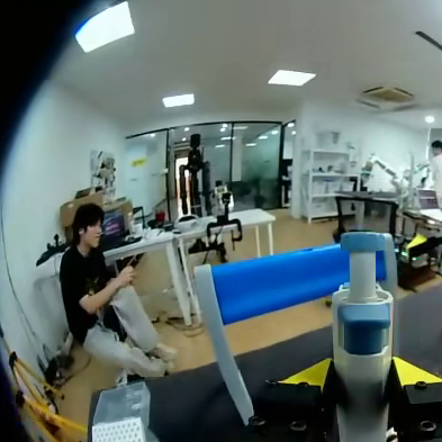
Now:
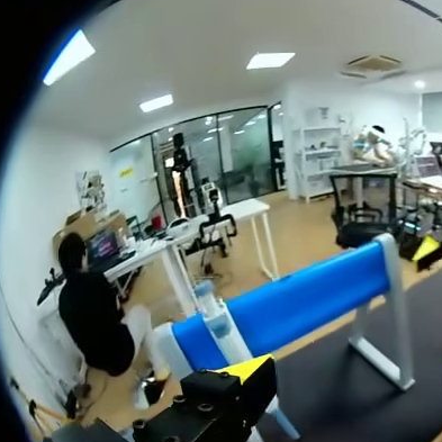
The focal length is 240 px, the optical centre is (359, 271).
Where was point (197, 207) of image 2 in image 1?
[203, 209]
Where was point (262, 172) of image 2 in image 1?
[268, 187]
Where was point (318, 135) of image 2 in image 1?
[327, 158]
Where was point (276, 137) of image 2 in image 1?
[286, 155]
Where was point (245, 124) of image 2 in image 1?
[258, 137]
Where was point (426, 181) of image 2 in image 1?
[426, 213]
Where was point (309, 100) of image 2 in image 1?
[323, 123]
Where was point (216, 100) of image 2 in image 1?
[234, 108]
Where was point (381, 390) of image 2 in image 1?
hidden
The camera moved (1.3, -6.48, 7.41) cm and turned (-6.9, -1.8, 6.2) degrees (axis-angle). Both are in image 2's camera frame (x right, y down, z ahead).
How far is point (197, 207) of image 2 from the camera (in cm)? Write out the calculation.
Same point in image 1: (203, 209)
Lens distortion: too large to triangulate
Depth by eye: about 240.0 cm
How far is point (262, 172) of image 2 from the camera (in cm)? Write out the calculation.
Same point in image 1: (268, 187)
Lens distortion: too large to triangulate
Depth by eye: about 506.3 cm
